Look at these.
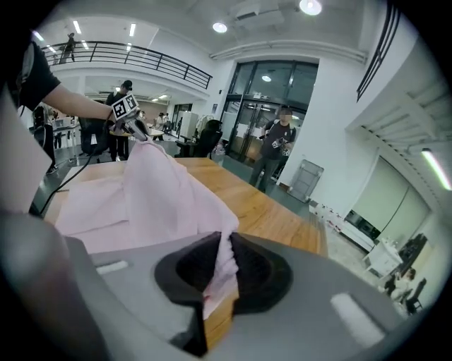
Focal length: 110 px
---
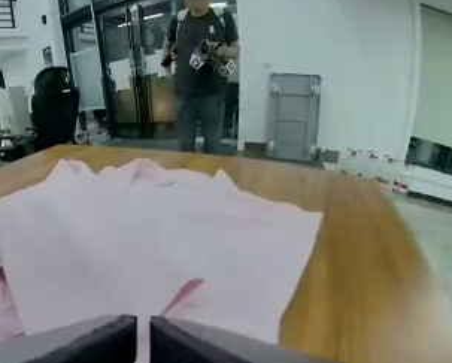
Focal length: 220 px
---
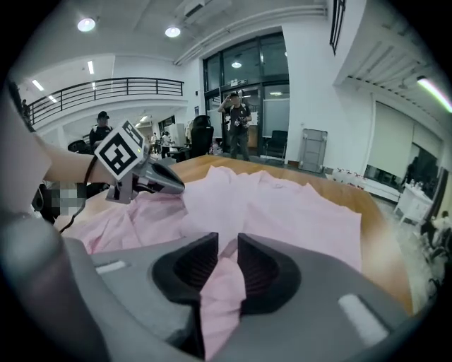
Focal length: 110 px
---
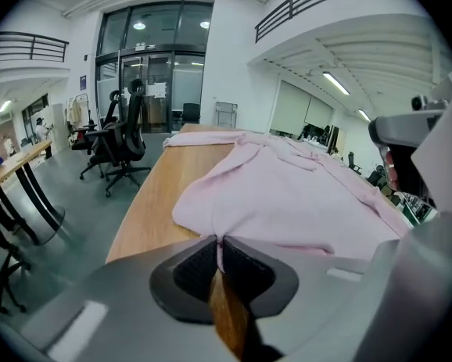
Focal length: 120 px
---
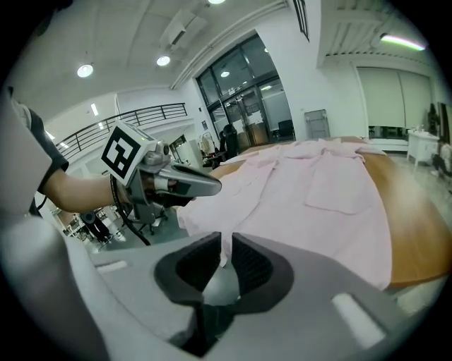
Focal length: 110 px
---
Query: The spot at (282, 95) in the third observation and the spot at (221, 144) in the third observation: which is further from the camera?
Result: The spot at (221, 144) in the third observation
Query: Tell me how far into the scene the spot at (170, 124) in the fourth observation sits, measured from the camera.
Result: 329 cm
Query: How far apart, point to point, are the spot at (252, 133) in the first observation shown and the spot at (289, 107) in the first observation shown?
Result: 162 cm
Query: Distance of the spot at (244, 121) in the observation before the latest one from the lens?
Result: 351 cm
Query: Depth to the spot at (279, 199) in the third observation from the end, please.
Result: 27 cm
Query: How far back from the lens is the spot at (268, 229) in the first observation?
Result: 38 cm
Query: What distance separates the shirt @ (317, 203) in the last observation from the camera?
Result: 19 cm
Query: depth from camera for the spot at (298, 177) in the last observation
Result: 31 cm
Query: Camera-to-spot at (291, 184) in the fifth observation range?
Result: 29 cm
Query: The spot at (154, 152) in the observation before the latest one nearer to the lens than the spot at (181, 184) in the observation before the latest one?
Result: No
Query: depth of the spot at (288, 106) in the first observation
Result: 278 cm
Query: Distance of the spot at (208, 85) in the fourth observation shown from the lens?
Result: 271 cm
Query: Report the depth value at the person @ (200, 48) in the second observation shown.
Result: 142 cm
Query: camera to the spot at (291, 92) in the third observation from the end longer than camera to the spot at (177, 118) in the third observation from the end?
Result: No
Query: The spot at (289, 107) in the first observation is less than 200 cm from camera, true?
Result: No
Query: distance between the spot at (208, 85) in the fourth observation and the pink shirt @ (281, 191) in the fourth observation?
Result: 371 cm
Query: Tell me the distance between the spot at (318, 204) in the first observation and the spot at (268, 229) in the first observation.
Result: 333 cm
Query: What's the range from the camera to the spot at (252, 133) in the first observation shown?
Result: 387 cm
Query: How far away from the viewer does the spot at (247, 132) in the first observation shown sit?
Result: 399 cm
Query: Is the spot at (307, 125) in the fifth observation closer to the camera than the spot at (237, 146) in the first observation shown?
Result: Yes
